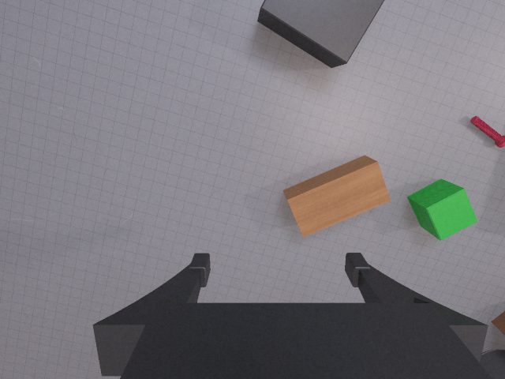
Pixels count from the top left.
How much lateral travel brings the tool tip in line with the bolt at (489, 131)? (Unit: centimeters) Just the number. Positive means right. +16.9
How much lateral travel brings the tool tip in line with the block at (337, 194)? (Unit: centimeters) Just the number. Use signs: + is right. +4.9
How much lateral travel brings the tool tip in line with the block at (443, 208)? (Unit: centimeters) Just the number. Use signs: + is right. +12.8
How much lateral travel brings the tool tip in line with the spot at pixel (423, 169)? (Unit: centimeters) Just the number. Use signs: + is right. +12.5
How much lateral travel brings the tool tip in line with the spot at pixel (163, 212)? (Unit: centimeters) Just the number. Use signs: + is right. -8.8
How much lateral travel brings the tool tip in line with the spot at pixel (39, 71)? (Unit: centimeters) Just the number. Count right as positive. -16.9
